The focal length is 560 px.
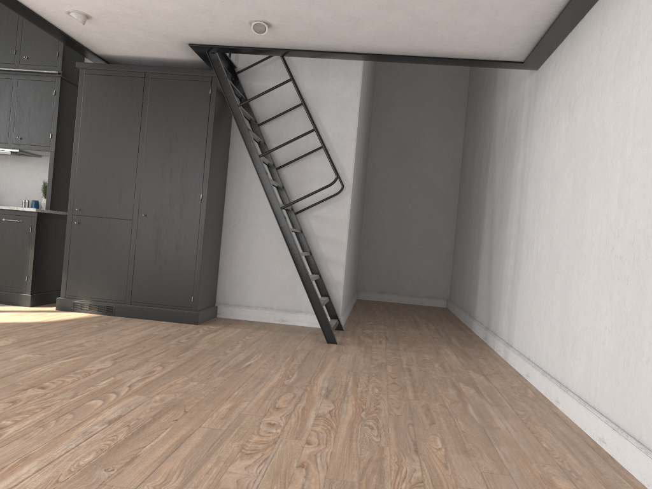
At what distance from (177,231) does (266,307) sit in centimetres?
122

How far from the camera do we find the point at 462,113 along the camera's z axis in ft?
30.0

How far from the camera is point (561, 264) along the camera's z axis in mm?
3621

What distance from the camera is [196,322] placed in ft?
17.2

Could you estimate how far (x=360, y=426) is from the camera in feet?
8.84

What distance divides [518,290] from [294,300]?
7.31ft

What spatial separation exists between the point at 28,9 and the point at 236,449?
3.87 m

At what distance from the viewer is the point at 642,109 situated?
2651mm

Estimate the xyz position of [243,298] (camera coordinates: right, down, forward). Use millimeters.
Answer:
(-854, 507, 5846)

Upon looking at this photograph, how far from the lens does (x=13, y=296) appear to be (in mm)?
5431

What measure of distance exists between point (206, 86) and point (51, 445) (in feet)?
12.6

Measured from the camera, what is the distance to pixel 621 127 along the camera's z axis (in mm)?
2869

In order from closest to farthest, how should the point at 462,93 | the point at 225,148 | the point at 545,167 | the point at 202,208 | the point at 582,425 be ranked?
the point at 582,425 → the point at 545,167 → the point at 202,208 → the point at 225,148 → the point at 462,93

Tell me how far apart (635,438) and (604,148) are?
4.99 ft

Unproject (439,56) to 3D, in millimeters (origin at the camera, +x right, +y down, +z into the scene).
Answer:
(925, -1575, 4621)

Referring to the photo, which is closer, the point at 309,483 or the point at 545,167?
the point at 309,483

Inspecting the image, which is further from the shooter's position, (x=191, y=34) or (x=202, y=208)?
(x=202, y=208)

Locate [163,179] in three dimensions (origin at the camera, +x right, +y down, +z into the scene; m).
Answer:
(-1.52, -0.66, 5.30)

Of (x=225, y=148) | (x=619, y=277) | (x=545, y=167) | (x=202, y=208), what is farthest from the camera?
(x=225, y=148)

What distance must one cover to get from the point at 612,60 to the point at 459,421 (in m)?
2.11

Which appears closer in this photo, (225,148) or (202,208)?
(202,208)

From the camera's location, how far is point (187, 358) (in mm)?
3814

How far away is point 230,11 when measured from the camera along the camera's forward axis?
4070 millimetres
